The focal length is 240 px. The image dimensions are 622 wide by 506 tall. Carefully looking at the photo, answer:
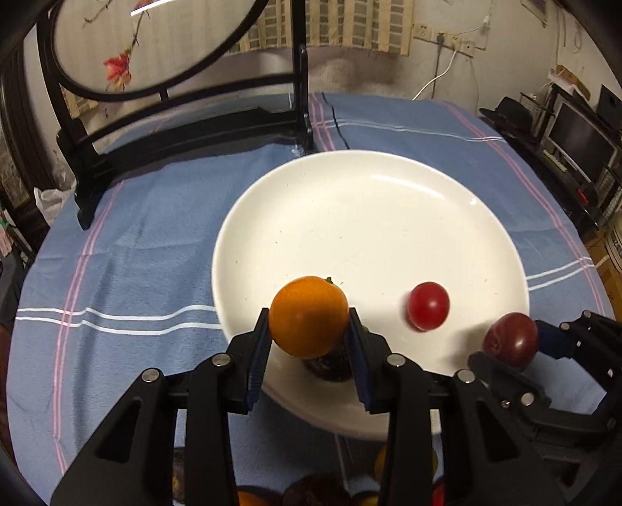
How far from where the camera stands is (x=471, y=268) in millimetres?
179

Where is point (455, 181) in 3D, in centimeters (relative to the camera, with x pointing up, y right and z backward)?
(7.9, 15.7, -20.9)

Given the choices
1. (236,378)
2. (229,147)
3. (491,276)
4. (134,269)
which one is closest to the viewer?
(236,378)

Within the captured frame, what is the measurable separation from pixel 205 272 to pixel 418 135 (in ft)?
1.238

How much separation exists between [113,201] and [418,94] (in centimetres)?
111.3

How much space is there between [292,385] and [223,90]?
298 millimetres

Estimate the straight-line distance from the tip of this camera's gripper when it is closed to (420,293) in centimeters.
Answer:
7.4

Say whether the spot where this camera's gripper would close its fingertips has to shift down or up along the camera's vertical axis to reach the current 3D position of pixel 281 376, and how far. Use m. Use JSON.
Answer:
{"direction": "down", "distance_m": 0.031}

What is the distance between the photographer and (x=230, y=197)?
0.804ft

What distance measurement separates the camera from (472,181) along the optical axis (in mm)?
267

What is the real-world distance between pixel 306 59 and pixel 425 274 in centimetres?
26.0

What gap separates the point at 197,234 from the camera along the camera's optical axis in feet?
0.702

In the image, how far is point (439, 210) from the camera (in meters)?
0.214

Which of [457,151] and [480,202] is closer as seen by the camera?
[480,202]

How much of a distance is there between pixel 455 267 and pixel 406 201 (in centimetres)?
8.3

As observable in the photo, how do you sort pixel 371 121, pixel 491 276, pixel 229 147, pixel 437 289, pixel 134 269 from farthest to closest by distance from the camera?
pixel 371 121 > pixel 229 147 > pixel 134 269 > pixel 491 276 > pixel 437 289

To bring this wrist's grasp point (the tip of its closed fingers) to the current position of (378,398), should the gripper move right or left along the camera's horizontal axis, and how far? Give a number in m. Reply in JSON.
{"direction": "right", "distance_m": 0.023}

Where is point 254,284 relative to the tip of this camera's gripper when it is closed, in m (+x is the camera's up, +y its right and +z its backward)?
(0.015, -0.037, -0.036)

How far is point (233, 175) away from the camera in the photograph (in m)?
0.269

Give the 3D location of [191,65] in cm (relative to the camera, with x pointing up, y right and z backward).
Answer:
(21.8, -13.3, -18.4)

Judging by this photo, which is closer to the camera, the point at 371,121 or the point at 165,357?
the point at 165,357

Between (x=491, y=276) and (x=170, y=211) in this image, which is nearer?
(x=491, y=276)

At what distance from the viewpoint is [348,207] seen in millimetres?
221

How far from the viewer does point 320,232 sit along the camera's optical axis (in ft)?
0.670

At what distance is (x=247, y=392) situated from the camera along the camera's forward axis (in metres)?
0.068

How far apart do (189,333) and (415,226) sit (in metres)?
0.214

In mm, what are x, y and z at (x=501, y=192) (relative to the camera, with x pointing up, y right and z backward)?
(93, 284, -255)
